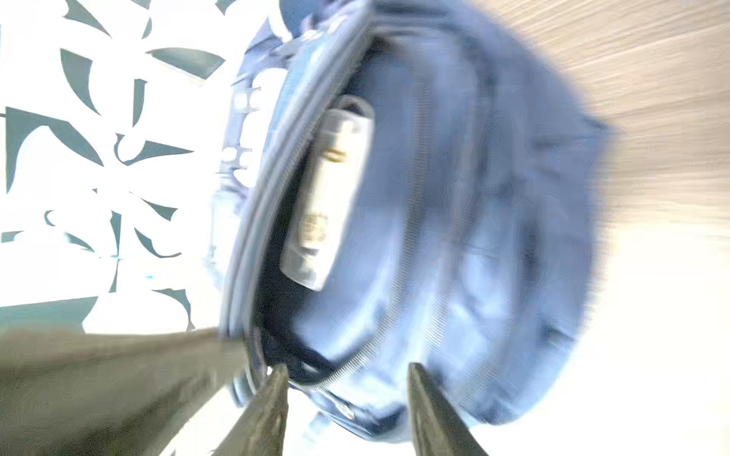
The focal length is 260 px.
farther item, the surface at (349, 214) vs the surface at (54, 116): the surface at (54, 116)
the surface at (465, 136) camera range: 0.137 metres
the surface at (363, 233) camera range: 0.153 metres
